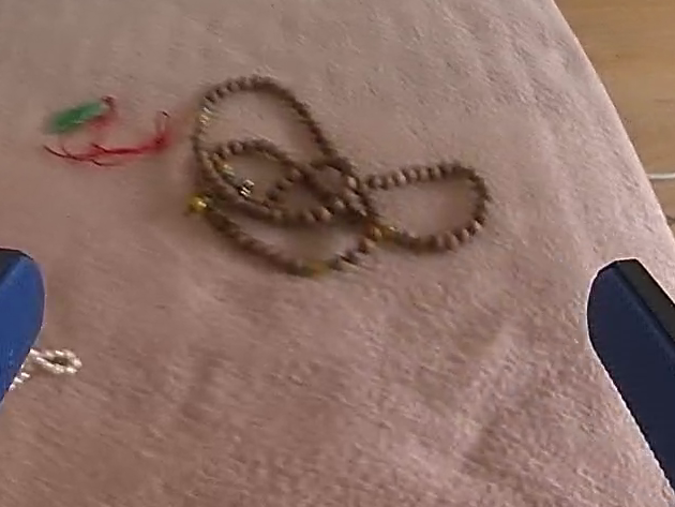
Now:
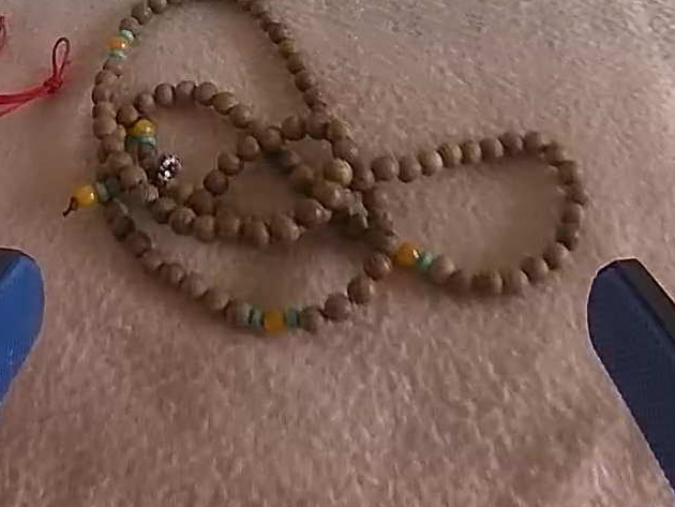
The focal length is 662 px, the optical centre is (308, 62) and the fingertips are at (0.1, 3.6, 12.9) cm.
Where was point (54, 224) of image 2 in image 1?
[176, 223]
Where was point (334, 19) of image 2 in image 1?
[335, 101]
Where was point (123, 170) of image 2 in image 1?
[221, 189]
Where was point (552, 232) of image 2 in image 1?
[470, 215]
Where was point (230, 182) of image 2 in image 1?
[283, 193]
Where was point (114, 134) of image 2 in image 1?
[211, 169]
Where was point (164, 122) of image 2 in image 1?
[237, 162]
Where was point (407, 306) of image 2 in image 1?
[389, 257]
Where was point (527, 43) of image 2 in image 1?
[454, 111]
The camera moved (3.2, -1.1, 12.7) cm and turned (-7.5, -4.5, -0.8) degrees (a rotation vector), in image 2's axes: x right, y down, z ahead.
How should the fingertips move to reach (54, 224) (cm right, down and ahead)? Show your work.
In image 1: (176, 223)
Lens distortion: significant, but it mostly cancels in the depth
With the camera's turn undone = (176, 223) rotated by (7.5, 4.5, 0.8) degrees = (230, 131)
Shift in x = 230 - 54 = 176 px
Pixels from centre = 230 - 308 = -78 px
Depth = (focal length * move right - pixels from centre * move ahead) / shift = (662 * 3.2 - (-78) * 12.7) / 176 = (2118.4 - (-990.6)) / 176 = 3109 / 176 = 17.7 cm
Right of the camera ≈ -7.3 cm
Down from the camera ≈ 4.7 cm
Offset = (right, down, depth) - fingertips = (-7.3, 4.7, 17.7) - (0.1, 3.6, 12.9) = (-7.4, 1.1, 4.8) cm
Between the fingers? no
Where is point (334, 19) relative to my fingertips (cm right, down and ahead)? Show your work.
In image 1: (335, 101)
Lens distortion: small
With the camera's turn undone = (335, 101) rotated by (7.5, 4.5, 0.8) degrees = (388, 15)
Shift in x = 388 - 334 = 54 px
Pixels from centre = 388 - 308 = 80 px
Depth = (focal length * move right - pixels from centre * move ahead) / shift = (662 * 3.2 - 80 * 12.7) / 54 = (2118.4 - 1016) / 54 = 1102.4 / 54 = 20.4 cm
Right of the camera = (x - centre x) * depth / focal length = (334 - 308) * 20.4 / 662 = 0.8 cm
Down from the camera = (y - centre y) * depth / focal length = (19 - 62) * 20.4 / 662 = -1.3 cm
Offset = (right, down, depth) - fingertips = (0.8, -1.3, 20.4) - (0.1, 3.6, 12.9) = (0.7, -4.9, 7.5) cm
Between the fingers? no
